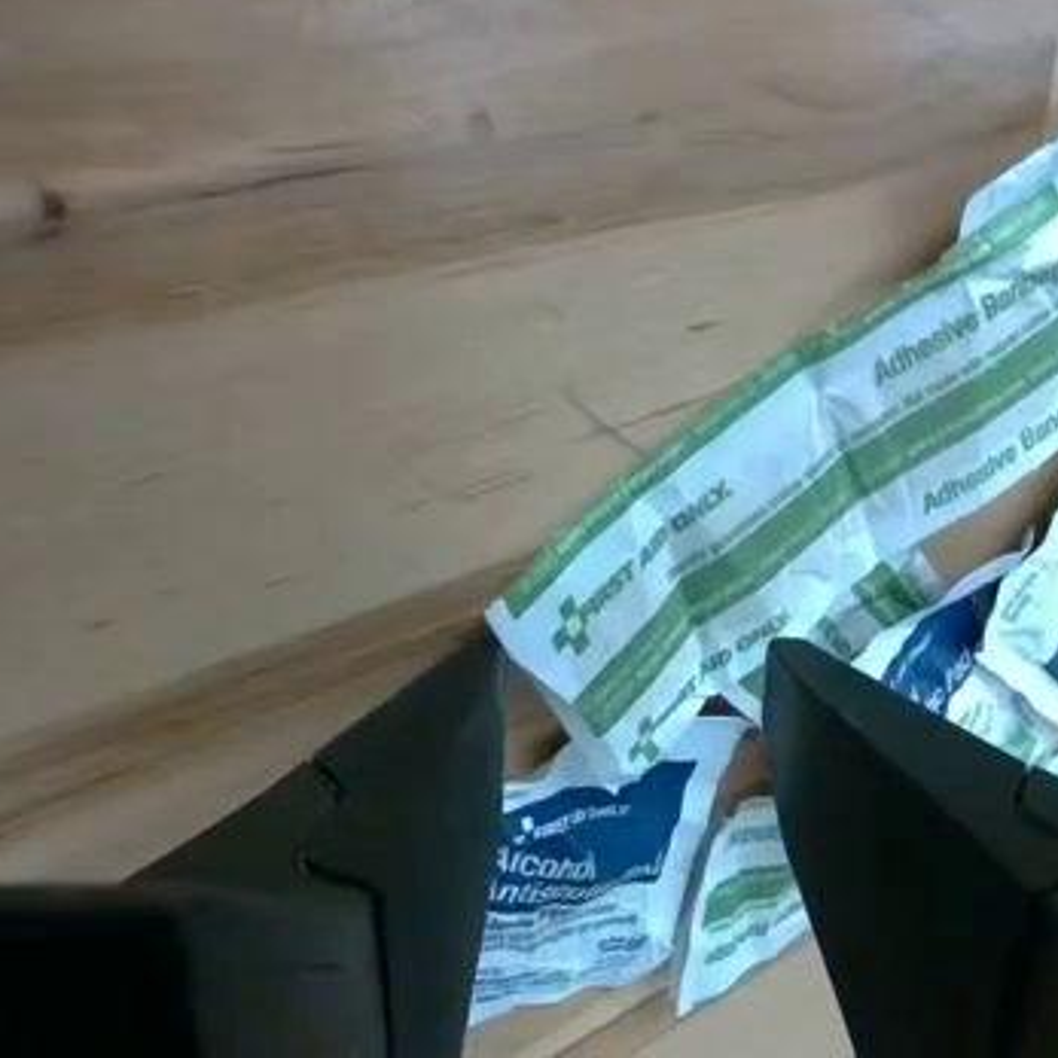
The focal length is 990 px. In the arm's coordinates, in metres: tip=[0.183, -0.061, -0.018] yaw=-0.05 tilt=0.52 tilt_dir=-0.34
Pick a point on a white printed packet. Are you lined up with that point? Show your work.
White printed packet: pixel (660, 568)
Going straight down, the gripper lands at: (616, 674)
Gap right in the image ≈ 0.005 m
Gap up in the image ≈ 0.011 m
Image right, in the arm's axes = (cos(yaw), sin(yaw)) = (cos(-0.05), sin(-0.05)) = (0.999, -0.050)
Image up, in the arm's axes = (-sin(yaw), cos(yaw)) = (0.050, 0.999)
Move = gap right × image right + gap up × image up = 0.005 × (0.999, -0.050) + 0.011 × (0.050, 0.999) = (0.006, 0.011) m
Goal = tip + move = (0.183, -0.061) + (0.006, 0.011) = (0.189, -0.050) m
Distance to move = √(0.006² + 0.011²) = 0.013 m
Lined up (within 0.02 m)? 0.013 < 0.02, so yes
